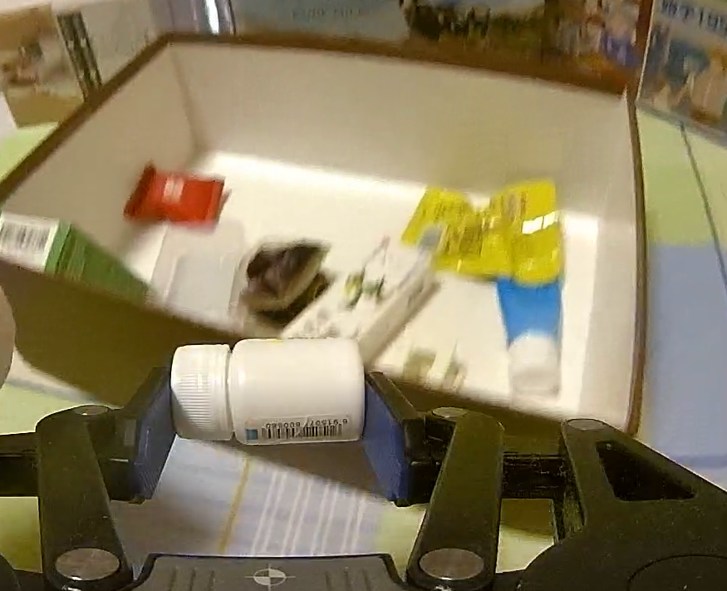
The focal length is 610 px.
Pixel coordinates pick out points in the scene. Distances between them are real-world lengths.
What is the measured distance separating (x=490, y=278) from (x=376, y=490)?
0.165 m

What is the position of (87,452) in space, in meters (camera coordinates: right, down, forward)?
(-0.039, 0.023, 0.081)

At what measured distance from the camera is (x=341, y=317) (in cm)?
35.5

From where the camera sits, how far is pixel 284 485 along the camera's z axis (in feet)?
1.039

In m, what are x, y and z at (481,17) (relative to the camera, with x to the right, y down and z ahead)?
(0.106, -0.230, 0.483)

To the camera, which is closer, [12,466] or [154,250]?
[12,466]

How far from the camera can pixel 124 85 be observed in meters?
0.394

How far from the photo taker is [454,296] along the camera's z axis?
15.60 inches

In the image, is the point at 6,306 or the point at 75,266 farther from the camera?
the point at 75,266

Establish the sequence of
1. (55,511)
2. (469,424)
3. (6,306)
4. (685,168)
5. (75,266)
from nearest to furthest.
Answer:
(55,511), (469,424), (6,306), (75,266), (685,168)

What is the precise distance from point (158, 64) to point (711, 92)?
46.8 centimetres

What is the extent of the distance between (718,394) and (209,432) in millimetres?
326

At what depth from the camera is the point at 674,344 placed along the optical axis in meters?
0.362

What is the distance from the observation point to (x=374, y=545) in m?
0.294

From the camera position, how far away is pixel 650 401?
1.106 feet

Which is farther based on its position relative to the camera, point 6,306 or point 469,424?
point 6,306

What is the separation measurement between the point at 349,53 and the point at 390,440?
341 mm

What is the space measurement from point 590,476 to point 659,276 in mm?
367

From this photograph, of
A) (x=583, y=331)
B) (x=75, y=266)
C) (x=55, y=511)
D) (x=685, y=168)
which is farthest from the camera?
(x=685, y=168)

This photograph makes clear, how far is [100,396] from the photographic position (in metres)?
0.345

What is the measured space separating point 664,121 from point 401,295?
1.116 feet

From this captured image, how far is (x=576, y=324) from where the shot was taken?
1.236 ft

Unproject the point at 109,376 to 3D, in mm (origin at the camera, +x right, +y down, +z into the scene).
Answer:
(-135, 46, 313)
